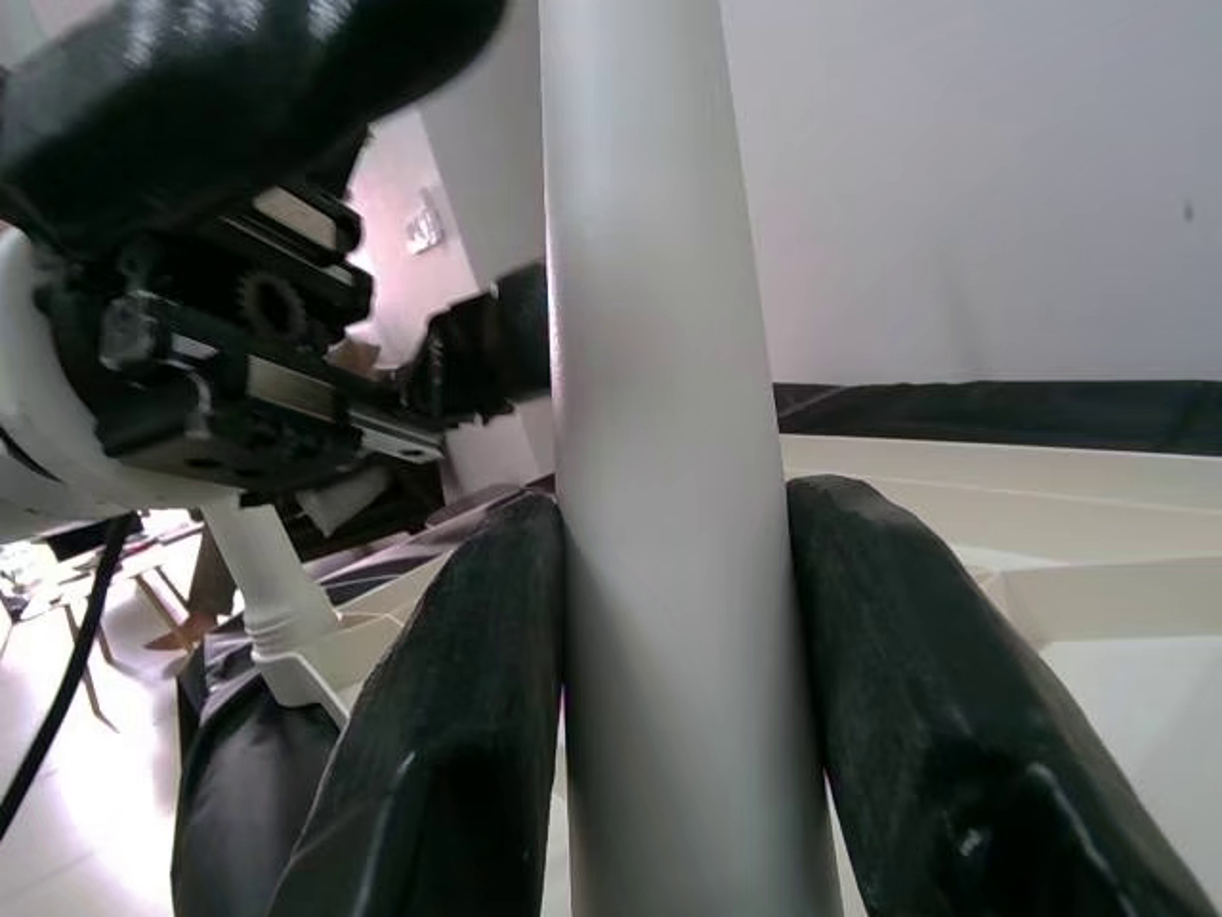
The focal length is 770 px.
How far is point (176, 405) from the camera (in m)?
0.124
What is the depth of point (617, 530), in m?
0.084
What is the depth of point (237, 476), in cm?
14.2
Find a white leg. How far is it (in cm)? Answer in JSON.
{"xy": [694, 778], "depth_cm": 7.4}
